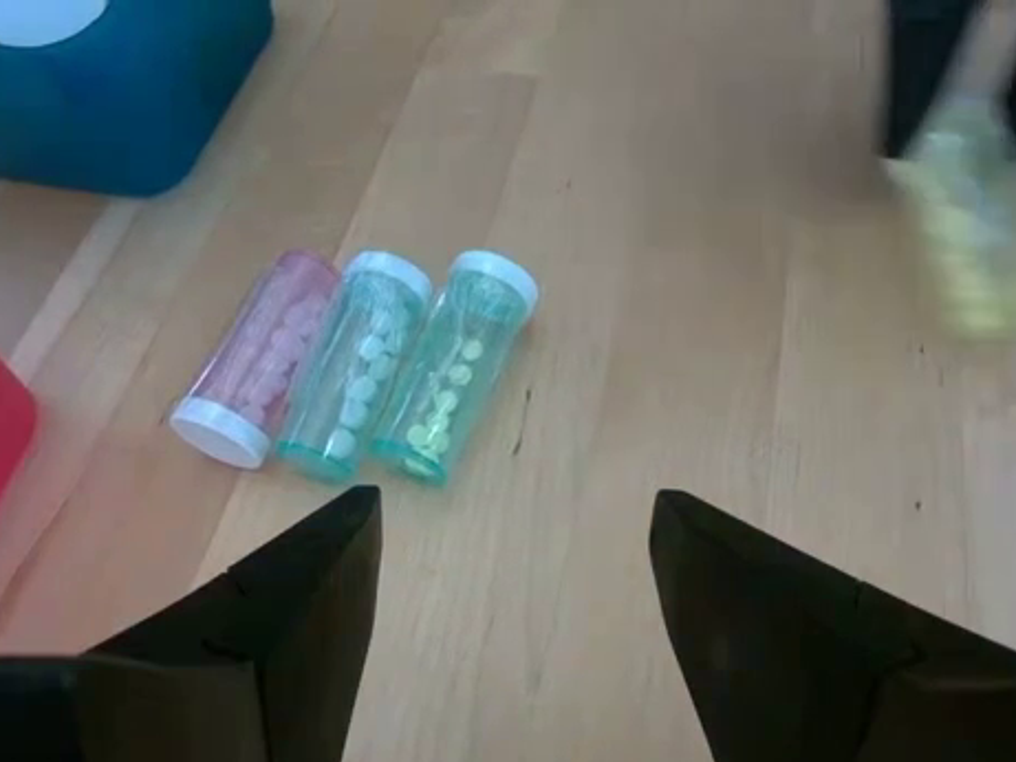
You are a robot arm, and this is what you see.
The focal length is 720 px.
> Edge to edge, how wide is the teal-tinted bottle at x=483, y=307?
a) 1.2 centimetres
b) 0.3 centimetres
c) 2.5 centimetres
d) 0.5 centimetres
c
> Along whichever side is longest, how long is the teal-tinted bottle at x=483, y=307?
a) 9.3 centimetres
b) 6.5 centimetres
b
